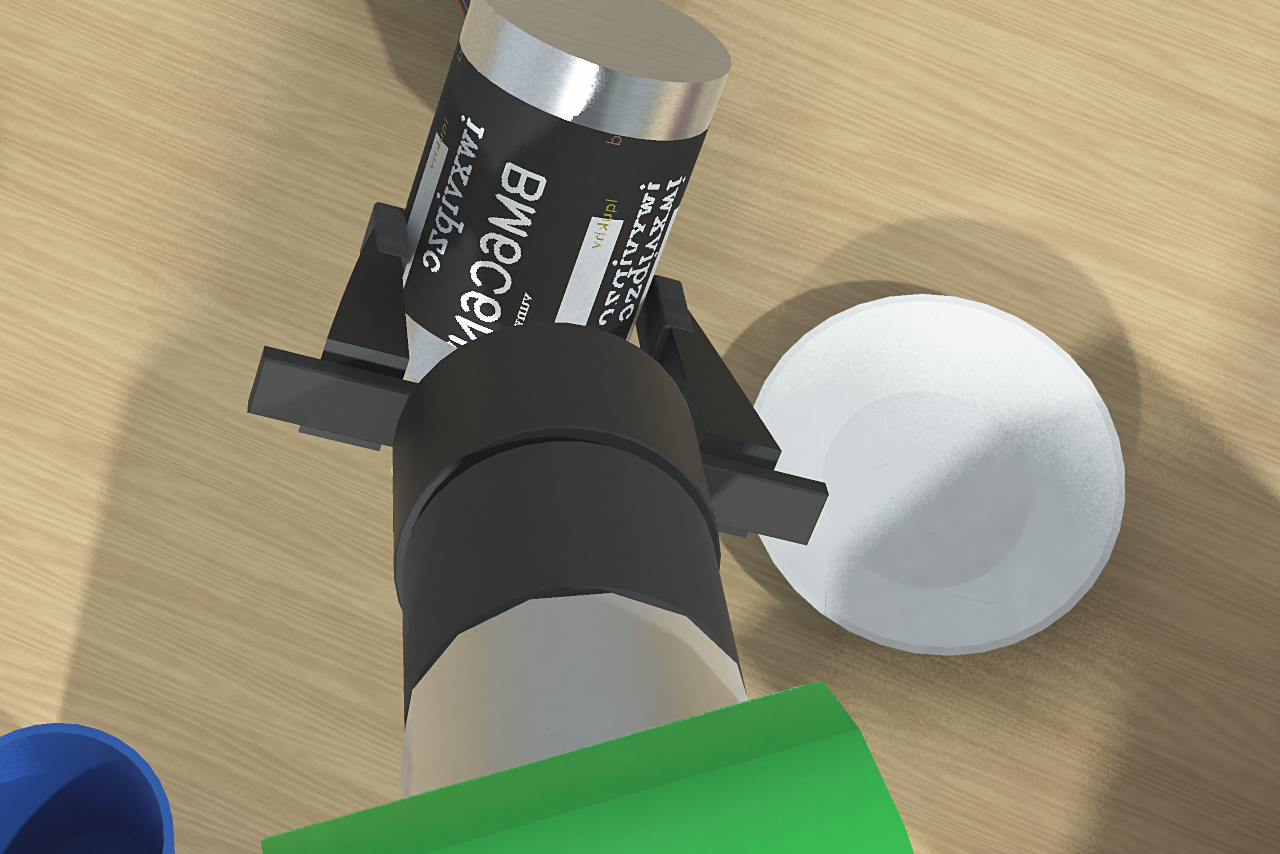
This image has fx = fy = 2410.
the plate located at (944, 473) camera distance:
90.2 cm.
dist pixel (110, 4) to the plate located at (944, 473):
37.8 cm.
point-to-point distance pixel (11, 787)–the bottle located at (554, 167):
33.4 cm.
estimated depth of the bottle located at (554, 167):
55.8 cm.
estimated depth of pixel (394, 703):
86.3 cm.
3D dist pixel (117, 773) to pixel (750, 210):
33.3 cm.
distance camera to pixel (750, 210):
94.1 cm.
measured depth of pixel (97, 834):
83.7 cm.
